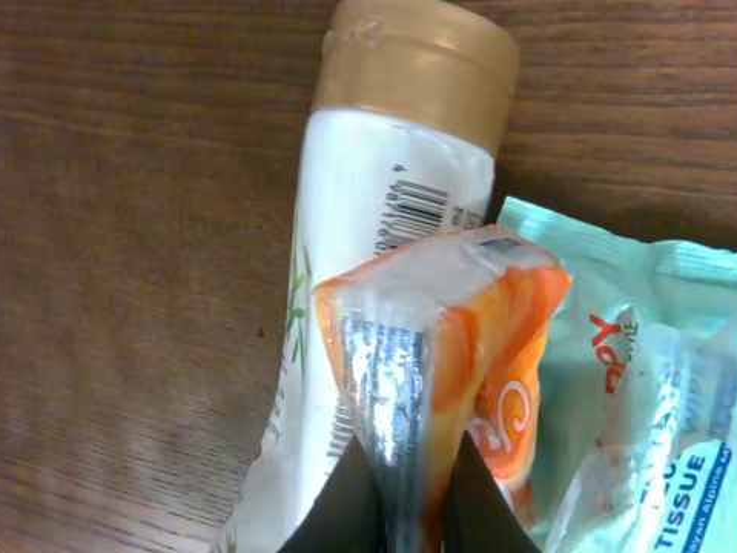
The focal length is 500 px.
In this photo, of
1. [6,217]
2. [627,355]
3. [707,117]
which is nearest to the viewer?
[627,355]

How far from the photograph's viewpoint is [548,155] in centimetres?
13.8

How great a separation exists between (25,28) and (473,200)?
0.216 metres

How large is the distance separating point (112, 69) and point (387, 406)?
192 mm

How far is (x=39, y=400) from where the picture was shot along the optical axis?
0.715 feet

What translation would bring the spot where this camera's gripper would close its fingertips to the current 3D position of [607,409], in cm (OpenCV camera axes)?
(4.1, -0.8, 0.1)

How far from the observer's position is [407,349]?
0.068m

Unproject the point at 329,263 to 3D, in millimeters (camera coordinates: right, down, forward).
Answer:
(-8, -3, 111)

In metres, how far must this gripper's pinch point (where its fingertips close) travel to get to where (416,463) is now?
0.028

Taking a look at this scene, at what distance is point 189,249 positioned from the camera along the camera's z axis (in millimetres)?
187

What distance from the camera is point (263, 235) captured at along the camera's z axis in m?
0.175

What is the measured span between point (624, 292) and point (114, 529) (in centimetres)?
20.8

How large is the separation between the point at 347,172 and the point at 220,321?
0.312ft

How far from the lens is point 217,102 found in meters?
0.182

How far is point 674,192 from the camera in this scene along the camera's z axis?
126mm

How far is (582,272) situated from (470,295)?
0.150 ft

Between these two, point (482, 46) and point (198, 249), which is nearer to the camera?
point (482, 46)

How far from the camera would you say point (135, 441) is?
0.198m

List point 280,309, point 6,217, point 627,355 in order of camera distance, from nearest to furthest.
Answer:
point 627,355 < point 280,309 < point 6,217

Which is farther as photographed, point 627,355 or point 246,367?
point 246,367

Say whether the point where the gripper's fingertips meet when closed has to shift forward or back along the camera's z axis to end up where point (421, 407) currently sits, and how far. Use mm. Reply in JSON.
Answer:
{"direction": "back", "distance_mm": 27}

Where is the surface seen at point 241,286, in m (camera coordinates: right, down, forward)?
(-0.044, 0.003, 0.178)

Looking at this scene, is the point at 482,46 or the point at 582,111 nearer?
the point at 482,46

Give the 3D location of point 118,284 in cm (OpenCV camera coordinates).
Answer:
(-9.6, 0.3, 20.0)

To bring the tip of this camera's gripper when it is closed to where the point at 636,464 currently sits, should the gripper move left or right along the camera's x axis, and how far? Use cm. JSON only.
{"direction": "right", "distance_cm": 4.4}

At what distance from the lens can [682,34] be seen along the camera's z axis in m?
0.125
